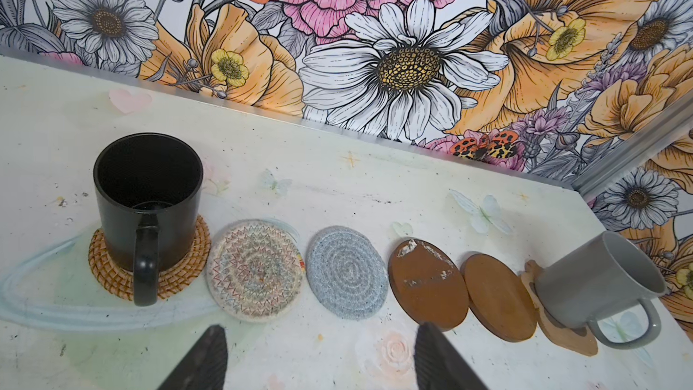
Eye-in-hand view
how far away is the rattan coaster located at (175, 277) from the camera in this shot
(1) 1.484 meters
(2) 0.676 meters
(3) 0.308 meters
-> (3)
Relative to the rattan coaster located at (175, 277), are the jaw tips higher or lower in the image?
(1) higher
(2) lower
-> (2)
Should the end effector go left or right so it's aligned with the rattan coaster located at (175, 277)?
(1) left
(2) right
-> (1)
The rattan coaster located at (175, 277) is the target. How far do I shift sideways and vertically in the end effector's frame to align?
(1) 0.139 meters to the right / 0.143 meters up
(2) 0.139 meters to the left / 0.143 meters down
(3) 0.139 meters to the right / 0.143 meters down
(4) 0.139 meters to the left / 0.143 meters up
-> (2)
